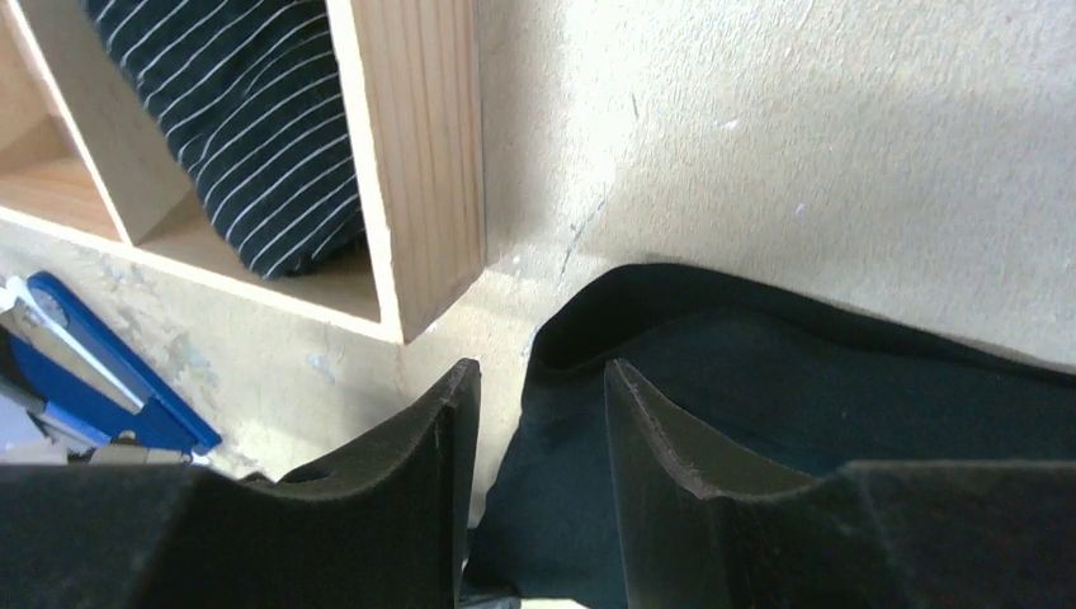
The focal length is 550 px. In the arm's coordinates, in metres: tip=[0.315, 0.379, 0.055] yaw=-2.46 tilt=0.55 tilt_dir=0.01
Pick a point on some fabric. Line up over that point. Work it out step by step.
Fabric: pixel (226, 62)
Going straight down, the gripper lands at: (592, 306)
Error right in the image ≈ -0.080 m
Error up in the image ≈ 0.074 m
Image right, in the arm's axes = (cos(yaw), sin(yaw)) = (cos(-2.46), sin(-2.46)) = (-0.777, -0.630)
Image up, in the arm's axes = (-sin(yaw), cos(yaw)) = (0.630, -0.777)
Move = error right * image right + error up * image up = -0.080 * (-0.777, -0.630) + 0.074 * (0.630, -0.777) = (0.109, -0.007) m
New position = tip + move = (0.315, 0.379) + (0.109, -0.007) = (0.424, 0.372) m
Length of the move = sqrt(0.109^2 + (-0.007)^2) = 0.109 m
Lined up before moving (within 0.02 m)? 0.109 >= 0.02, so no
